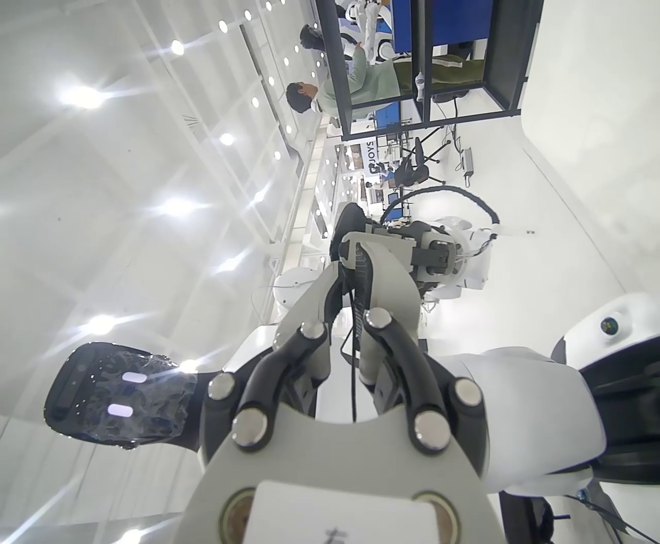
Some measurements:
Input: What's the straight distance from point [524, 65] over to point [247, 352]?
A. 92 in
B. 28 in
C. 51 in
Output: C
Input: ok so point [597, 323] and point [549, 233], which one is further away from the camera in this shot
A. point [549, 233]
B. point [597, 323]
Output: A
Input: Need to know the nearer one: point [492, 148] or point [524, 65].
A. point [492, 148]
B. point [524, 65]
Output: B
Input: Estimate the distance between the camera and point [587, 308].
A. 43 in
B. 30 in
Output: A
Input: How far into the scene is point [247, 352], counting from the camera?
A. 17 in
B. 35 in
C. 25 in
Output: A
Input: Camera-to-point [138, 361] range?
A. 32 in
B. 16 in
Output: B
